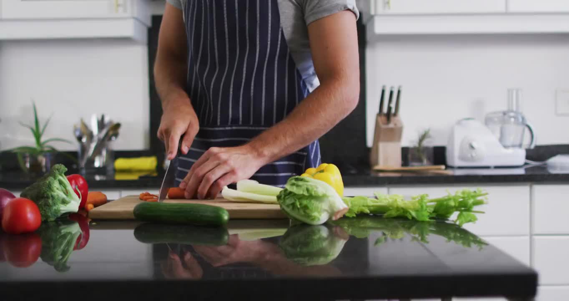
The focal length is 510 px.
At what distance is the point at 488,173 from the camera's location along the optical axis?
6.80 ft

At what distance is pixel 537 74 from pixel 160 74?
80.5 inches

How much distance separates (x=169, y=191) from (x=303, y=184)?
375 millimetres

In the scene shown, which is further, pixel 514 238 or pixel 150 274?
pixel 514 238

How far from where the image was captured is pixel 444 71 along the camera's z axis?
103 inches

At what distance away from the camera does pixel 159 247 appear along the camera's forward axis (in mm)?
681

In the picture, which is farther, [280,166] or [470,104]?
[470,104]

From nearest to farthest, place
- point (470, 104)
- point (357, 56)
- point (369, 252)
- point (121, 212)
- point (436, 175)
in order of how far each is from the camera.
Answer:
point (369, 252), point (121, 212), point (357, 56), point (436, 175), point (470, 104)

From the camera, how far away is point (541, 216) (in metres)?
2.03

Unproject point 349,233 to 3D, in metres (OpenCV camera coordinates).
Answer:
(0.10, 0.12, 0.77)

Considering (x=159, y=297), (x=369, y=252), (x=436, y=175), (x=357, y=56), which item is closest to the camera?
(x=159, y=297)

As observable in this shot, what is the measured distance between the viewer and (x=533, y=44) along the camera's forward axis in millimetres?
2611

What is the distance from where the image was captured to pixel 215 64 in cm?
133

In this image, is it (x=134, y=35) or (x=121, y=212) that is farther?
(x=134, y=35)

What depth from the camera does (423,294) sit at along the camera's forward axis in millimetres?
535

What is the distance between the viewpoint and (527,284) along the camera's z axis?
530mm

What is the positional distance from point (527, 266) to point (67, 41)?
8.40 ft

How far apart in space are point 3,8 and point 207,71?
1443 mm

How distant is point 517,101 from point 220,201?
1987mm

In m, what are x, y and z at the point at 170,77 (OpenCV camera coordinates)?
(-0.32, -0.20, 1.42)

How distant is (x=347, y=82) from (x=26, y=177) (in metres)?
1.68

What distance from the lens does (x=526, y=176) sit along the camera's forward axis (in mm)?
1997

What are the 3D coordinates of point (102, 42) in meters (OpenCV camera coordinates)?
(-0.93, -0.55, 2.60)
